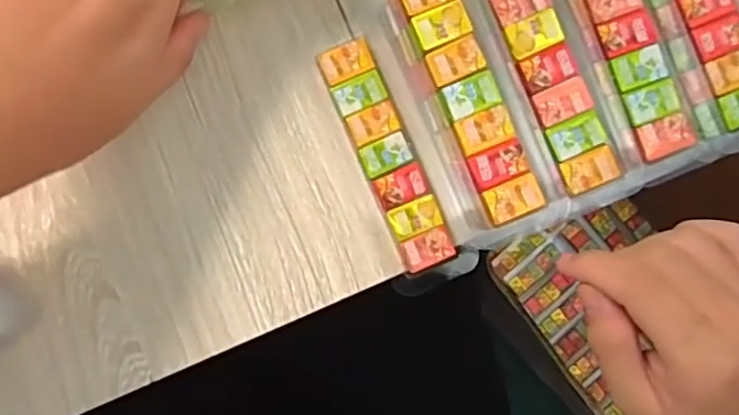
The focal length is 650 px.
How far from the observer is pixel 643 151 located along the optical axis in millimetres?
305

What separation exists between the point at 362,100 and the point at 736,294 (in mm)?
193

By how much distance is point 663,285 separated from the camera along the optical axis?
0.890 feet

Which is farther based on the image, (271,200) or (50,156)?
(271,200)

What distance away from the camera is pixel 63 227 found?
1.074ft

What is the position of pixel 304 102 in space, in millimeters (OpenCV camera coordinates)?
(-34, -54, 337)

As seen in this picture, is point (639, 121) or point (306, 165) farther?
point (306, 165)

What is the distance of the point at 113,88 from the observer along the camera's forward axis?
0.272m

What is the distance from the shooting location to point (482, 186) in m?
0.297

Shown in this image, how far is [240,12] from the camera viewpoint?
333mm

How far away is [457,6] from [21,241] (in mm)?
245

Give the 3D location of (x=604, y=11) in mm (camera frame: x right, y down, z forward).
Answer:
(110, -92, 304)

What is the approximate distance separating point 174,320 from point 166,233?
0.146 ft

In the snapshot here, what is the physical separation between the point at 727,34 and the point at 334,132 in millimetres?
196

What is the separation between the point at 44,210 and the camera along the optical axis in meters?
0.327

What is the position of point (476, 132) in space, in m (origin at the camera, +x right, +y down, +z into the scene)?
(0.049, -0.034, 0.298)

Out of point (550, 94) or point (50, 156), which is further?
point (550, 94)

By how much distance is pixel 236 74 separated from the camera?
33.5 cm

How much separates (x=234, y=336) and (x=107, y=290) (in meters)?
0.068

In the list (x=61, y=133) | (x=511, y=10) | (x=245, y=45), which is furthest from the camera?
(x=245, y=45)

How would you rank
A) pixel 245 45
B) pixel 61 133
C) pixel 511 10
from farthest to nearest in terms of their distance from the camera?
pixel 245 45 → pixel 511 10 → pixel 61 133

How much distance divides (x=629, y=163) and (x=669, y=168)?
1.03 inches

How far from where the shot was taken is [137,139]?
1.084 ft
